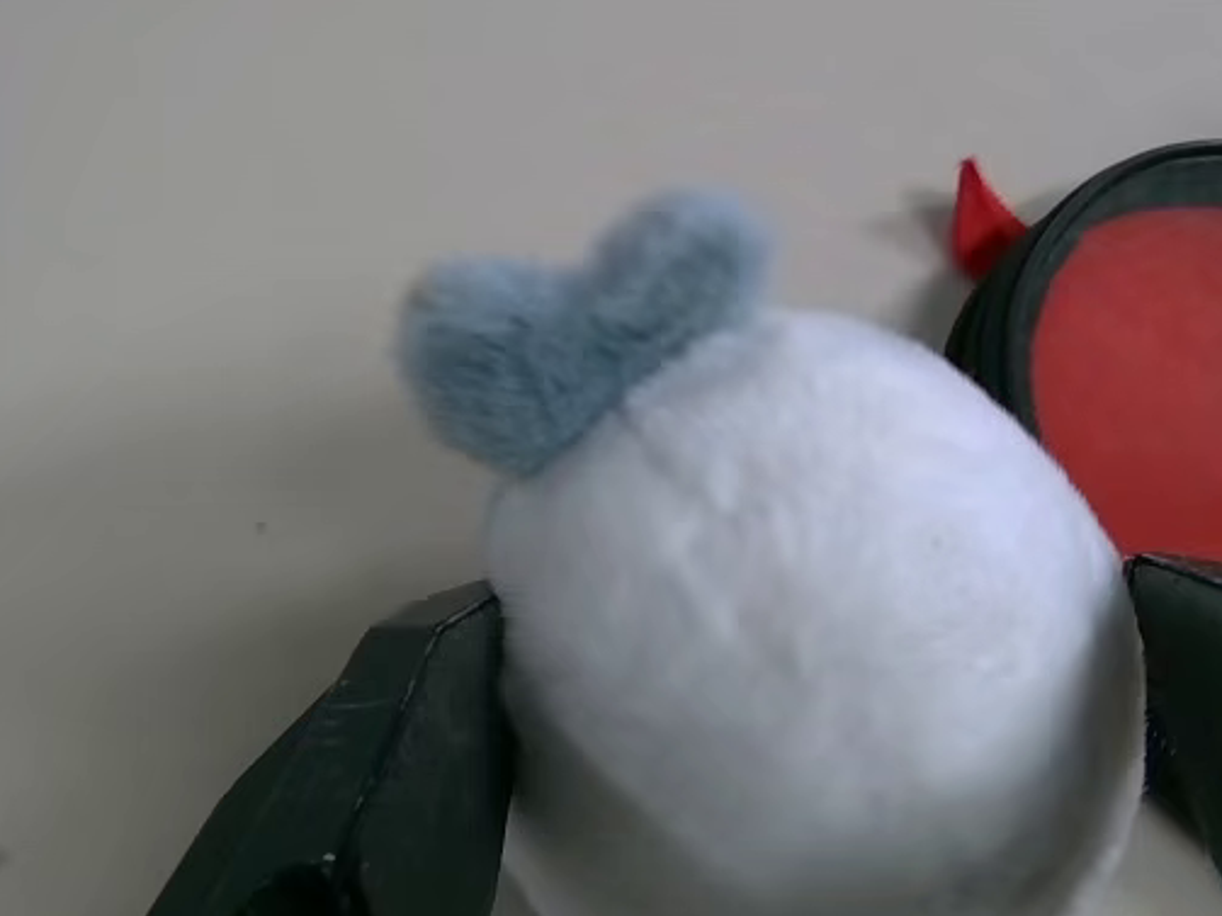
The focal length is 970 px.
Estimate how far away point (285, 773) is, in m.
0.07
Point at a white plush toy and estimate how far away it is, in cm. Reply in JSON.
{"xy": [812, 632], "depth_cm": 7.8}
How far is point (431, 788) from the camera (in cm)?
7.1
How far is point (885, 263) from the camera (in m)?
0.20
